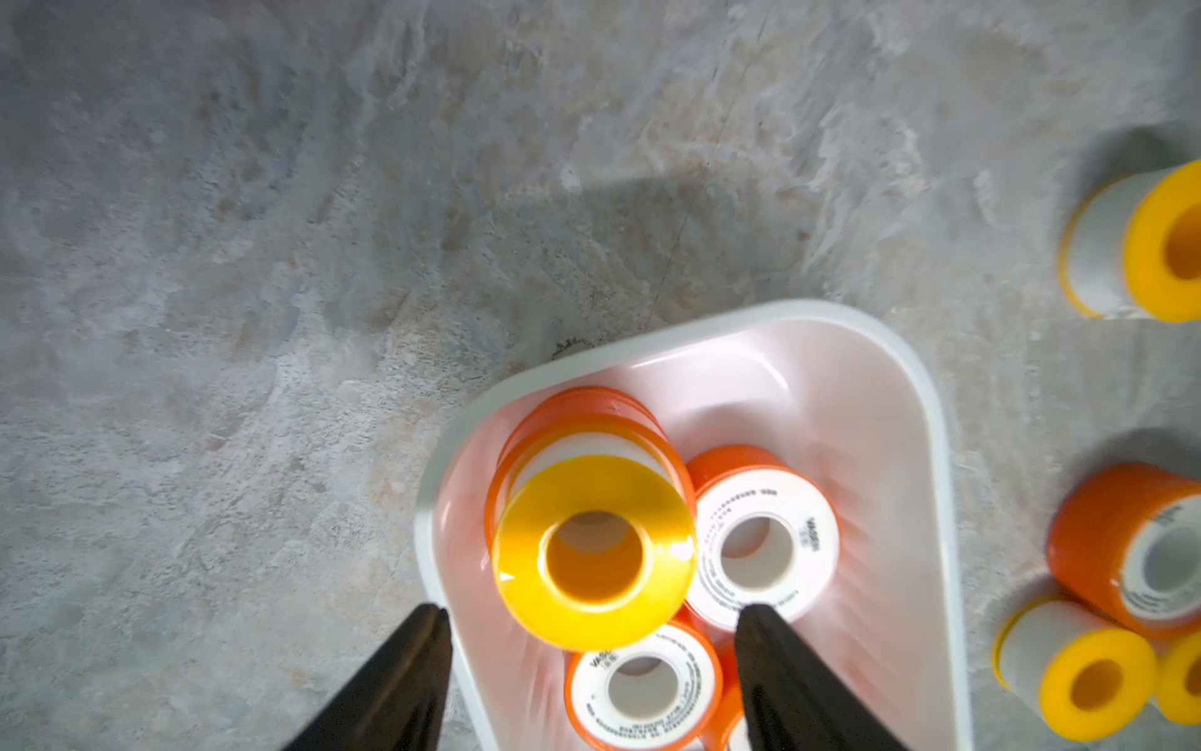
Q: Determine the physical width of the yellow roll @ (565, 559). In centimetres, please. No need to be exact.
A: My estimate is 6 cm.
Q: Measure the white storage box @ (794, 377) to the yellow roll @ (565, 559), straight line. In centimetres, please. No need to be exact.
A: roughly 13 cm
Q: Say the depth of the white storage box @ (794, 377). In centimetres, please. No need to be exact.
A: It's roughly 19 cm from the lens.
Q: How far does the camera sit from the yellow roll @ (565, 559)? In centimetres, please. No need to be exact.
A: Approximately 13 cm.
